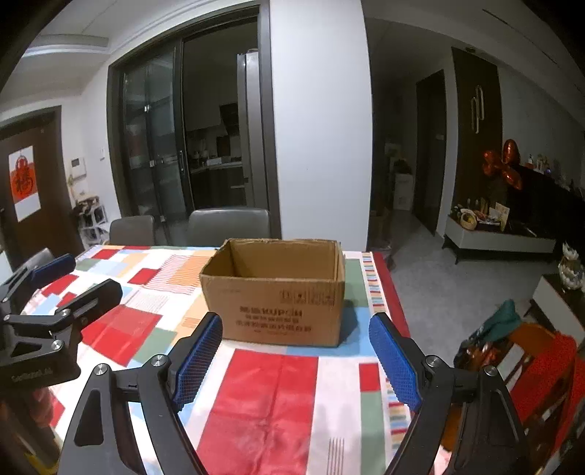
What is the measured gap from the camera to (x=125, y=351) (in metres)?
0.348

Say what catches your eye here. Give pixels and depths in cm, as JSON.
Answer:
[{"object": "tablecloth", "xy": [263, 394], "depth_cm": 30.2}]

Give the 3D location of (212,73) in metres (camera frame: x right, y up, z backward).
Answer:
(-1.349, 2.886, -2.602)

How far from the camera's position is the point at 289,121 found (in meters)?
1.187

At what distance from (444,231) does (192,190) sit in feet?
8.491

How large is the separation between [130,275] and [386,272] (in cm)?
81.1

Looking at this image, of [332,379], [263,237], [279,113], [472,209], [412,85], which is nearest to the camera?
[332,379]

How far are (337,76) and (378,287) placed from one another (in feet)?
3.986

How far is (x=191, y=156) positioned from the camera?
11.241ft

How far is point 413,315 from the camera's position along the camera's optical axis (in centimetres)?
135.5

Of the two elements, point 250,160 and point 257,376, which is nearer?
point 257,376

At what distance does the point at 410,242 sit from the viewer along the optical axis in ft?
7.618

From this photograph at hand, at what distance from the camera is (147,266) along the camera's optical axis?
666mm

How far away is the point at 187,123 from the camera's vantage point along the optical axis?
3064mm

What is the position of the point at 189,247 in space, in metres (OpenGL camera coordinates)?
(-0.429, 0.018, -0.841)

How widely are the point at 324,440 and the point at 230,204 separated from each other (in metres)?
3.616

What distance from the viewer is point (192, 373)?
0.260 feet

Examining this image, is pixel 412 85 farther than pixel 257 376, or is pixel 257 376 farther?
pixel 412 85
